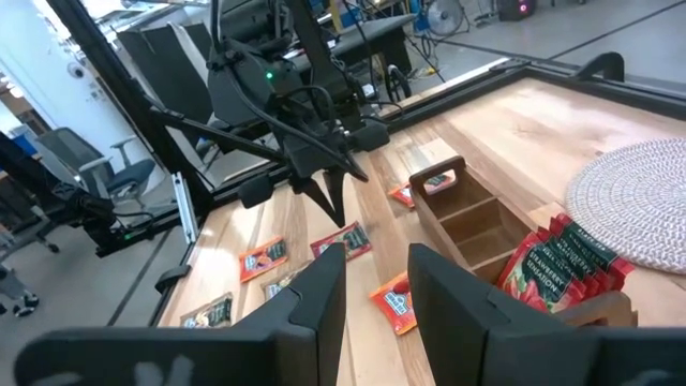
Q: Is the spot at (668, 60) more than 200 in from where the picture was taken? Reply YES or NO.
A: NO
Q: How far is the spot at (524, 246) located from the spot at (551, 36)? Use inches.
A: About 155.4 in, straight-line.
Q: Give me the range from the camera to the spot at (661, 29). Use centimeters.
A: About 264.3 cm from the camera.
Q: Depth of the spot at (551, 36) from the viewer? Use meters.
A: 3.353 m, roughly.
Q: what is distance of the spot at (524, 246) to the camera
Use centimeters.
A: Its depth is about 27.0 cm.
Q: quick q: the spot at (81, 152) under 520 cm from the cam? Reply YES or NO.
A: YES
